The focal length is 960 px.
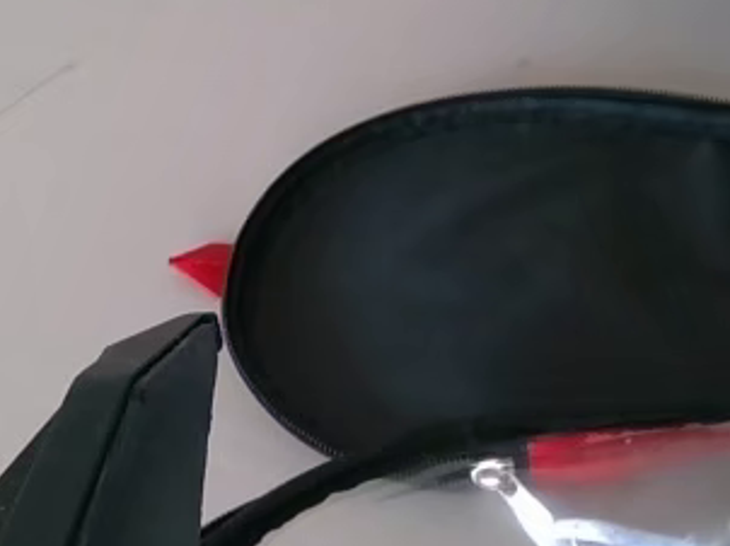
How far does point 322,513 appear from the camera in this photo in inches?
10.86

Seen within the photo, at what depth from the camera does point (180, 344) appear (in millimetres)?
110

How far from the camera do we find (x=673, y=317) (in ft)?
0.965

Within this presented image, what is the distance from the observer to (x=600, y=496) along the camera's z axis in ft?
0.846

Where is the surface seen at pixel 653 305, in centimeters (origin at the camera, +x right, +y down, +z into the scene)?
(9.2, 1.0, 30.0)

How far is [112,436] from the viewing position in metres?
0.091

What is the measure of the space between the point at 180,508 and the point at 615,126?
0.285 m

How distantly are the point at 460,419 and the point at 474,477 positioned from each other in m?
0.019

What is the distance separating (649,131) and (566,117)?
0.031m

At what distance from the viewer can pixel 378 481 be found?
280mm

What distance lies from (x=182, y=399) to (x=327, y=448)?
7.19 inches

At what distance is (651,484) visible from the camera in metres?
0.256

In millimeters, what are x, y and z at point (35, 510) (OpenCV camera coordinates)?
(-28, 20, 82)

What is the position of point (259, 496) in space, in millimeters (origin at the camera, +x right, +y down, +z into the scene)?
(-30, 65, 278)

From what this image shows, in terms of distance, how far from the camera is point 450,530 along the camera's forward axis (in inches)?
10.37

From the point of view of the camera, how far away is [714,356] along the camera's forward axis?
28.0 centimetres
